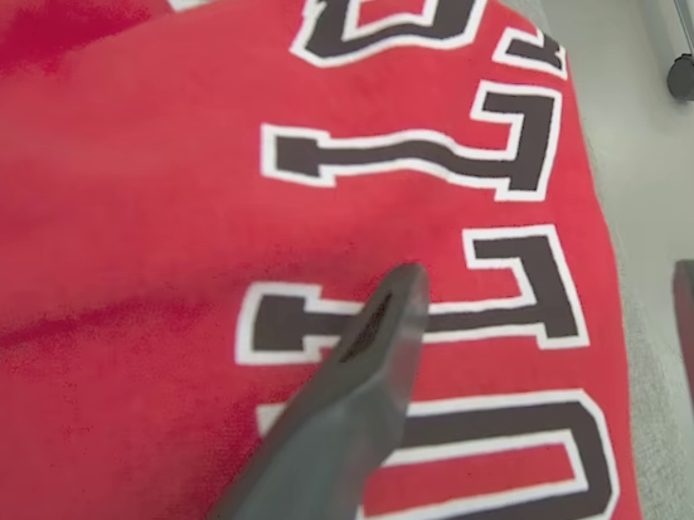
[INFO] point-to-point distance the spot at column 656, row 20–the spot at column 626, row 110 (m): 0.209
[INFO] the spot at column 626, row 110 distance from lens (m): 0.750
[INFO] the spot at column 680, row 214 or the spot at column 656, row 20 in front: spot at column 680, row 214
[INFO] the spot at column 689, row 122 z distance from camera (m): 0.800
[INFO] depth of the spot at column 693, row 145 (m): 0.781
